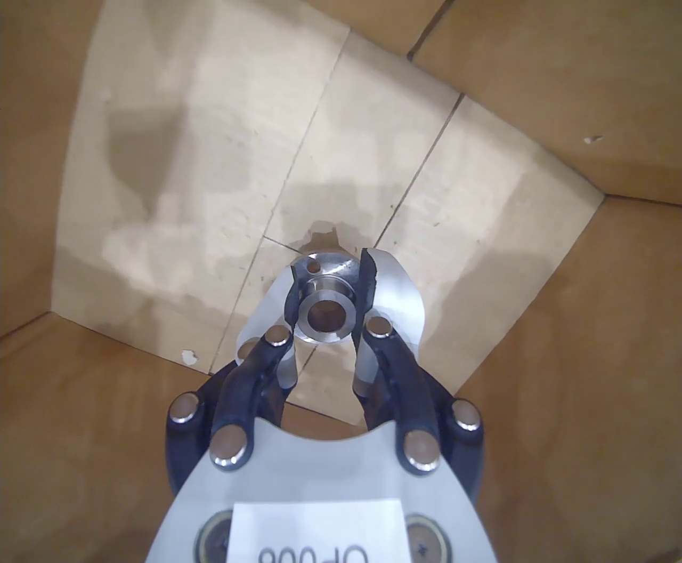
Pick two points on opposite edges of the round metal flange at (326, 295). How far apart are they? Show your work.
True span: about 4.3 cm
Edge pixels: (326, 251), (326, 343)
Span in pixels = 343 - 251 = 92 px
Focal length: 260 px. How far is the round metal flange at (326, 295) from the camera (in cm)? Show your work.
Depth = focal length * true span / span in pixels = 260 * 4.3 / 92 = 12.2 cm
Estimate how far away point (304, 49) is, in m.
0.115
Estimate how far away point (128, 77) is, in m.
0.117
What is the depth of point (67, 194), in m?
0.135
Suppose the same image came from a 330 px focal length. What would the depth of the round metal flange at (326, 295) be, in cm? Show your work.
Depth = focal length * true span / span in pixels = 330 * 4.3 / 92 = 15.4 cm
